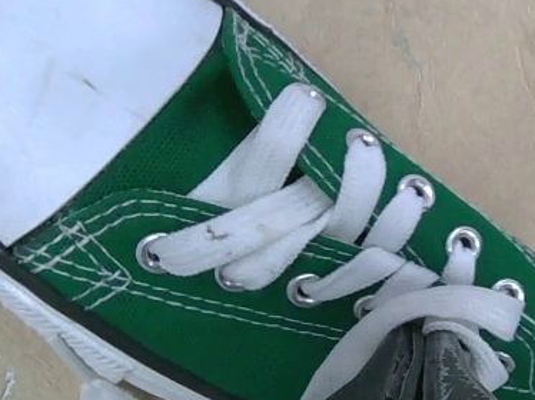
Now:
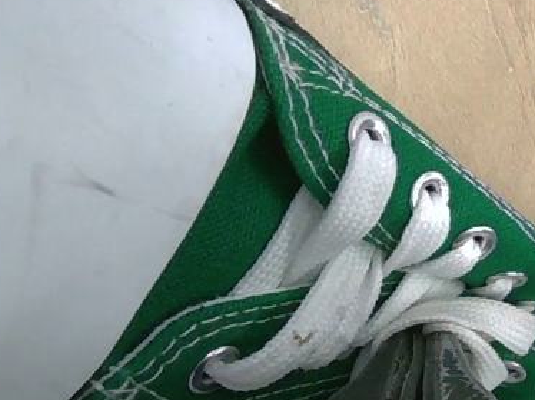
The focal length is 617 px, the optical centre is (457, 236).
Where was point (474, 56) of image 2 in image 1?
[501, 100]
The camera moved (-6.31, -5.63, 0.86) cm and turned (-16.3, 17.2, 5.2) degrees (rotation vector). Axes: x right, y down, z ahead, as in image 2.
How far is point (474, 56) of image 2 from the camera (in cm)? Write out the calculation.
In image 1: (501, 100)
Lens distortion: small
With the camera's turn undone = (501, 100) rotated by (16.3, -17.2, -5.2) degrees = (283, -106)
Disparity in x = 283 - 474 = -191 px
Pixels from centre = 283 - 457 = -174 px
Depth = (focal length * move right - pixels from centre * move ahead) / disparity = (617 * (-6.31) - (-174) * 0.86) / (-191) = (-3893.27 - (-149.64)) / (-191) = -3743.63 / (-191) = 19.6 cm
